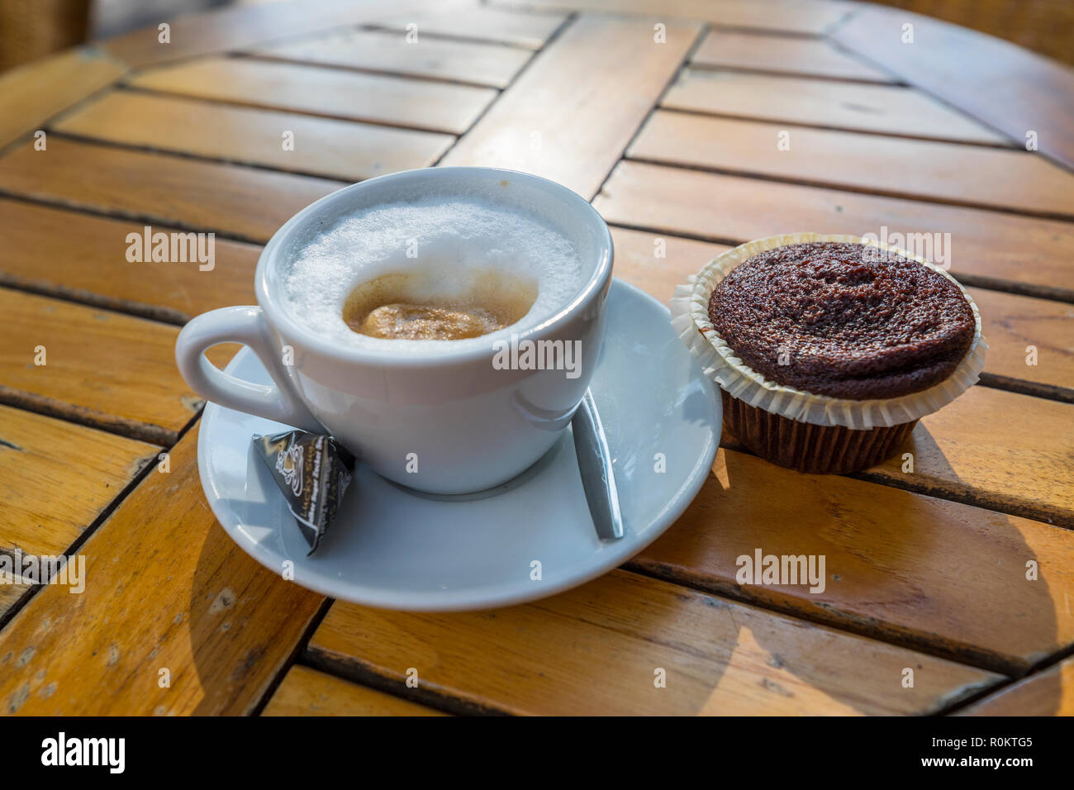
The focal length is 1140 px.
What is the distance between the camera and the spot at pixel (289, 606), in millimetres? Return JSON.

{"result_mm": 290}

How far into the scene is the chocolate muffin at (828, 345), counting from the camera, in millimetres? Return JSON.

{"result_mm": 322}

How far does the white saucer at (494, 521) sit from the white coffee cup at (414, 390), in millimetres? Return JSON.

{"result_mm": 48}

What's the distance from my viewpoint to the pleated paper muffin liner at (793, 397), in millimetres? Return JSON.

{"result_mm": 314}

